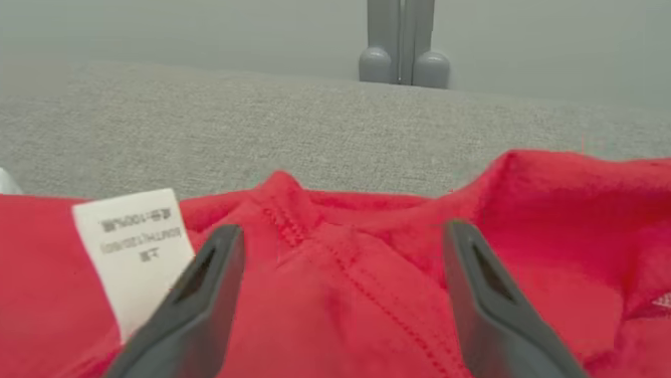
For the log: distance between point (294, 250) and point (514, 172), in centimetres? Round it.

8 cm

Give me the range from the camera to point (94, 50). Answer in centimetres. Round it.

70 cm

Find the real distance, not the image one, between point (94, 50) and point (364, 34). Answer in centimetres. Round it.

39 cm

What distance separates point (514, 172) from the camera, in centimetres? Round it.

16 cm

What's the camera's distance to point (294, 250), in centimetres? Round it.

17 cm

